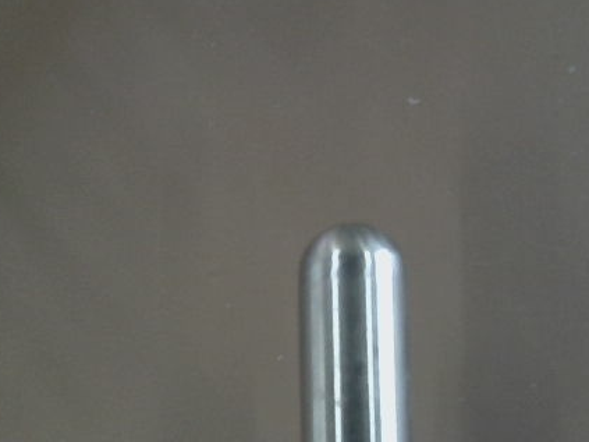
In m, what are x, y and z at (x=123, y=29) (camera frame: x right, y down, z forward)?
(-0.060, -0.066, 0.234)

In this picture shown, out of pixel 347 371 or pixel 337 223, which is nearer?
pixel 347 371

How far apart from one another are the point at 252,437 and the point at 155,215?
0.266 feet

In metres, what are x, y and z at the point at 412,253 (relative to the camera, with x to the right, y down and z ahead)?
(0.038, 0.010, 0.209)

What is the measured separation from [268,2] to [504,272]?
0.121m

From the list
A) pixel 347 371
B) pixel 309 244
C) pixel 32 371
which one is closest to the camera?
pixel 347 371

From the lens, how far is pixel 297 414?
0.206 m

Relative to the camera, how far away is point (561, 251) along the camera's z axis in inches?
7.98

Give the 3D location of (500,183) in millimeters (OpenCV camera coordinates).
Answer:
(66, -12, 208)

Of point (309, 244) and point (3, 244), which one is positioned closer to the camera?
point (309, 244)

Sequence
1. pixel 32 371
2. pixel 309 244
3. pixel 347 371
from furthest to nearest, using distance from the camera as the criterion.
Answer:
pixel 32 371 → pixel 309 244 → pixel 347 371

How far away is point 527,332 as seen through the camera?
200 millimetres

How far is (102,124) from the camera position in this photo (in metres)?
0.230

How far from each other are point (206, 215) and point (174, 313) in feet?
0.113

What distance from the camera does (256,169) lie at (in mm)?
220

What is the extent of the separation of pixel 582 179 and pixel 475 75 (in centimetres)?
4.8

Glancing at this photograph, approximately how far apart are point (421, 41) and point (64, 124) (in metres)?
0.126

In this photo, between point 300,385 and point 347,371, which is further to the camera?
point 300,385

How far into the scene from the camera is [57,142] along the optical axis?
23.1cm

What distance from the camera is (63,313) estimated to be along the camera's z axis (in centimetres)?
22.1

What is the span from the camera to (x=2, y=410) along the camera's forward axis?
0.219 m

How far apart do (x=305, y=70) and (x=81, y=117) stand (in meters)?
0.080

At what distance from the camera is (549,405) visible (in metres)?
0.196
